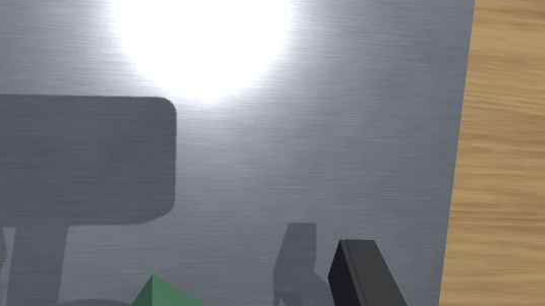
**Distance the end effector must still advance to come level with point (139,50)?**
Point (139,50): 5.2 cm.

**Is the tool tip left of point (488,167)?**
yes

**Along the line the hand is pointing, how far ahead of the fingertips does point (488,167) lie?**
5.1 cm.

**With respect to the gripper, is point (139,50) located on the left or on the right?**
Left, I think.

